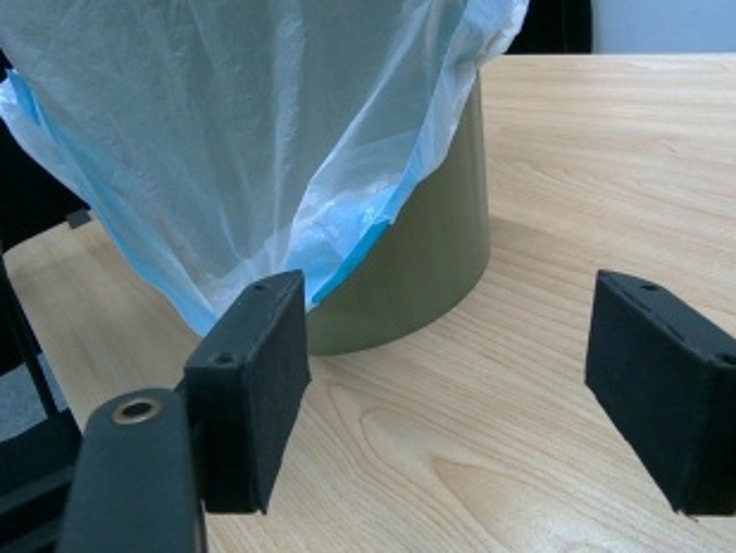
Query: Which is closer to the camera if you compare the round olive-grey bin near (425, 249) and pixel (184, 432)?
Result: Pixel (184, 432)
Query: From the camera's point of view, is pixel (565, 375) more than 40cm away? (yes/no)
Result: No
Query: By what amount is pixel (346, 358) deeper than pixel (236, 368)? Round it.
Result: About 19cm
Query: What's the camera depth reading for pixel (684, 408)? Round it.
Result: About 8cm
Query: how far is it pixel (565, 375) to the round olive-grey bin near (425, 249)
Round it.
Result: About 9cm
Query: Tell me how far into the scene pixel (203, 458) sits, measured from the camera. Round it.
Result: About 8cm
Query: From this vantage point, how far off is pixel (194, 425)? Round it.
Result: About 8cm
